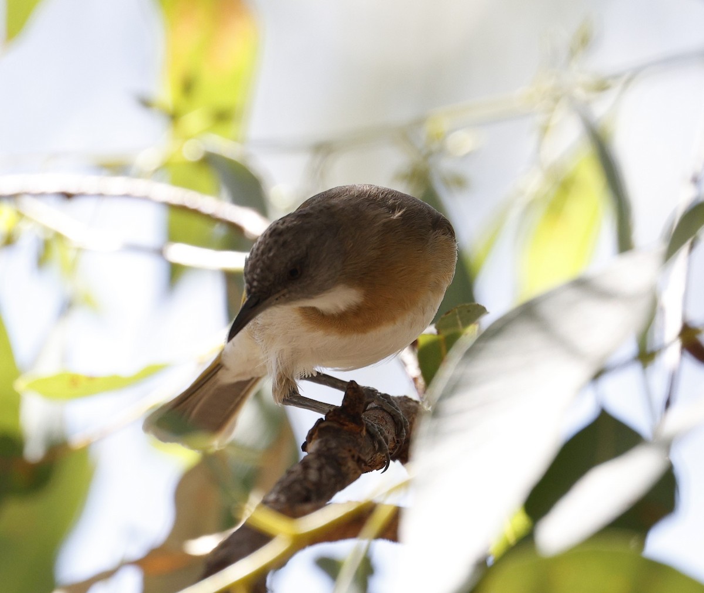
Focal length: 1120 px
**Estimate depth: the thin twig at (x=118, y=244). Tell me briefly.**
Looks like 325 millimeters.

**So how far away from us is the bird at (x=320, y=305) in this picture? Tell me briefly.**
About 286 millimeters from the camera.

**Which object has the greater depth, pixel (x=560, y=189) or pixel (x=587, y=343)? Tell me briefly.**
Pixel (x=560, y=189) is further away.

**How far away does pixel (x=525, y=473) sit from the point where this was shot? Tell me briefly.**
I'd say 195 millimeters.

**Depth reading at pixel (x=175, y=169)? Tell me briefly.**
Its depth is about 387 millimeters.

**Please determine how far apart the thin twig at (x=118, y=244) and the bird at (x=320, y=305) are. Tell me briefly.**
About 73 millimeters, straight-line.

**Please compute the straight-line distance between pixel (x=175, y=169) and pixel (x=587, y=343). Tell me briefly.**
Just about 210 millimeters.

